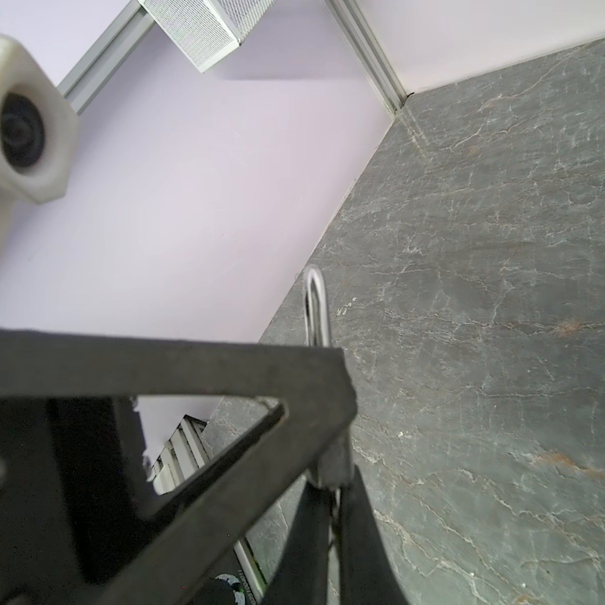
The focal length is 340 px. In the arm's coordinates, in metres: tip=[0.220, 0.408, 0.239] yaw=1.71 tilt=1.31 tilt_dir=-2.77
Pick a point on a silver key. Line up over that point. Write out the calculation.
Silver key: at (337, 498)
Going straight down, the gripper lands at: (327, 485)
Error right in the image ≈ 0.010 m
Error up in the image ≈ -0.006 m
Image right, in the arm's axes = (cos(yaw), sin(yaw)) = (cos(1.71), sin(1.71)) = (-0.139, 0.990)
Image up, in the arm's axes = (-sin(yaw), cos(yaw)) = (-0.990, -0.139)
Move = error right * image right + error up * image up = 0.010 * (-0.139, 0.990) + (-0.006) * (-0.990, -0.139) = (0.005, 0.011) m
Target = tip + move = (0.220, 0.408) + (0.005, 0.011) = (0.225, 0.419) m
Distance to move = sqrt(0.005^2 + 0.011^2) = 0.012 m
Lined up to begin with (within 0.02 m)? 0.012 < 0.02, so yes
